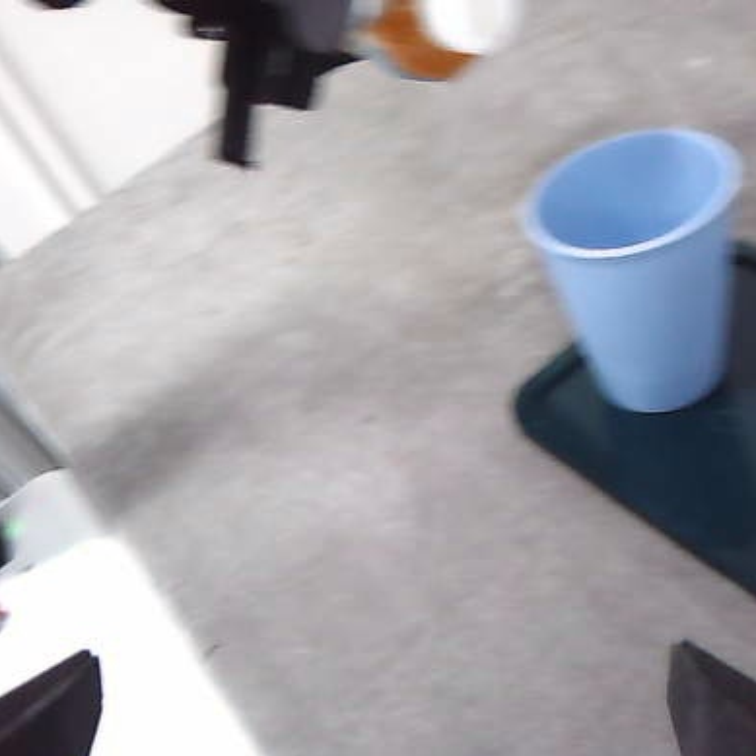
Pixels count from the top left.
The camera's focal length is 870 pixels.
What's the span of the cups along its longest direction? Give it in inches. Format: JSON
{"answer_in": 4.9}
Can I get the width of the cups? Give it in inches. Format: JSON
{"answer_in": 3.2}
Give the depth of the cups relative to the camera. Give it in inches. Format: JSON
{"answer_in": 13.5}
